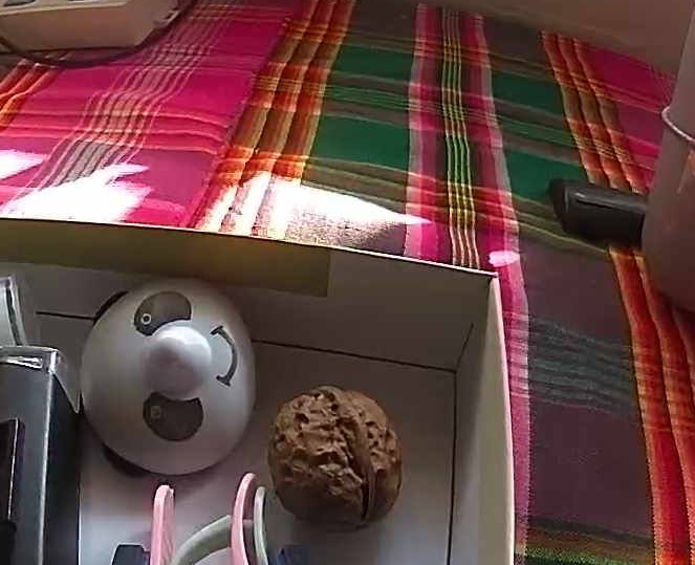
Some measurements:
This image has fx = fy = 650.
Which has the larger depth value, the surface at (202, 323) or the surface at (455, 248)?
surface at (455, 248)
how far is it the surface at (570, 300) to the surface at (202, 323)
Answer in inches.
4.7
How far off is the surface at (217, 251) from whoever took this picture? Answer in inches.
5.7
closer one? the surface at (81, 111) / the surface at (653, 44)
surface at (81, 111)
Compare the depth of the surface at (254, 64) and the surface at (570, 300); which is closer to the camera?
surface at (570, 300)
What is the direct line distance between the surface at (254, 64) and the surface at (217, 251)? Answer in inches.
6.9
